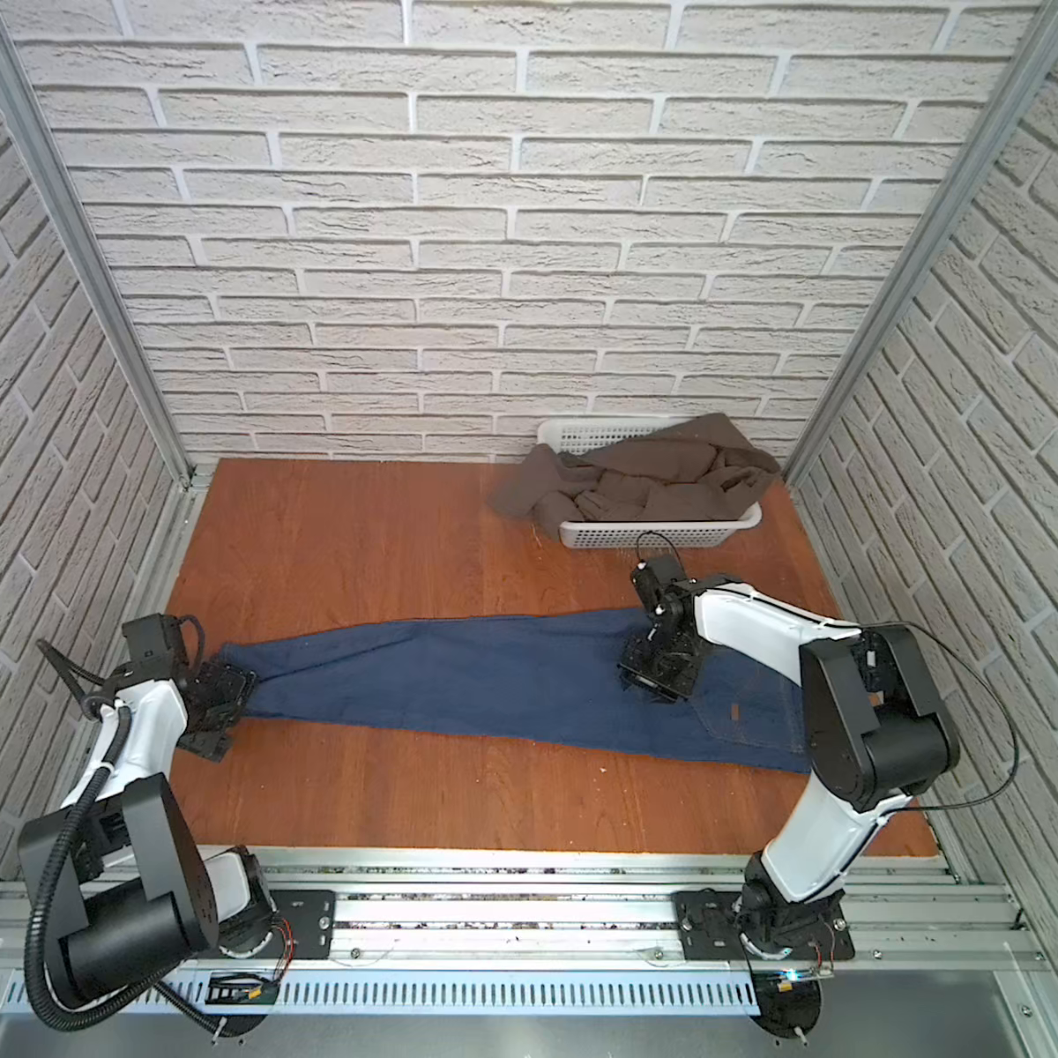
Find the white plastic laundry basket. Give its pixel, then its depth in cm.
(570, 436), 120.3 cm
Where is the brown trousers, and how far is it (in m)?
(703, 465), 1.151 m
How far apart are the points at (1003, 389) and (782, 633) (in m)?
0.518
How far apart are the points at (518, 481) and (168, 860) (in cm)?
83.0
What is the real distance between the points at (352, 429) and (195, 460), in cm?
33.0
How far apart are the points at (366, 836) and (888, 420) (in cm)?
100.3
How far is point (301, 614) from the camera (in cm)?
103.6
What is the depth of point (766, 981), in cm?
72.9
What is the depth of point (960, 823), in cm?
87.0
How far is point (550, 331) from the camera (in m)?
1.061
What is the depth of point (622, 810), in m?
0.849
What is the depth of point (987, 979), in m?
0.742
